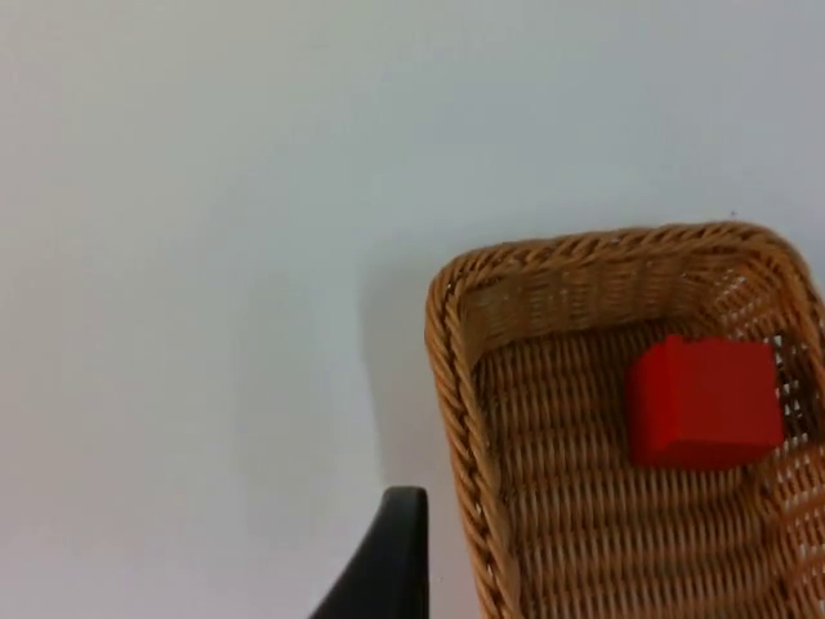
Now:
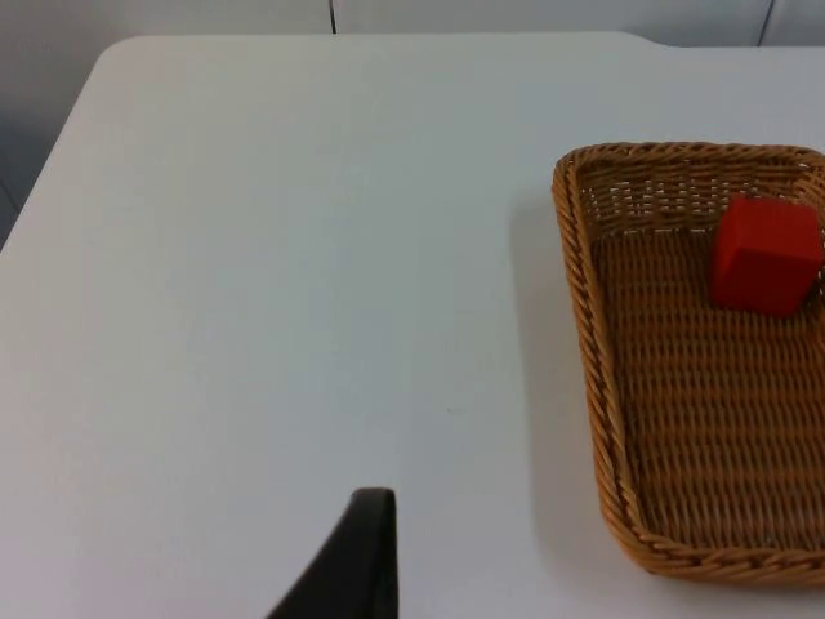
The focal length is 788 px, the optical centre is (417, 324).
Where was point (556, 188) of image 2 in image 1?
[431, 344]
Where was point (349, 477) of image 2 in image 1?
out of view
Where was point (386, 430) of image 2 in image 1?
out of view
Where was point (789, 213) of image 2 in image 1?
[740, 366]
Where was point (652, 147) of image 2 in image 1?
[557, 247]
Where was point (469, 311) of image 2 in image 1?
[321, 498]
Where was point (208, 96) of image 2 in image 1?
out of view
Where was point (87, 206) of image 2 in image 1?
out of view
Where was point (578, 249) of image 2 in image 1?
[471, 462]
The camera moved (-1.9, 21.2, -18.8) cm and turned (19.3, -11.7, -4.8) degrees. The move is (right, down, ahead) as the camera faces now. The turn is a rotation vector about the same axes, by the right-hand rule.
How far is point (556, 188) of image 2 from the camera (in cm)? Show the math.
In image 1: (431, 344)
Lens distortion: small
Corrected for the turn = (431, 344) rotated by (-19.3, 11.7, 4.8) degrees = (589, 636)
Shift in y = 636 - 188 = 448 px
Pixels from centre = 636 - 324 = 312 px
Depth = (focal length * move down - pixels from centre * move ahead) / shift = (788 * 21.2 - 312 * (-18.8)) / 448 = (16705.6 - (-5865.6)) / 448 = 22571.2 / 448 = 50.4 cm
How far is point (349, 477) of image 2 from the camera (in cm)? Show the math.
In image 1: out of view, so can't triangulate
Estimated depth ≈ 44.3 cm
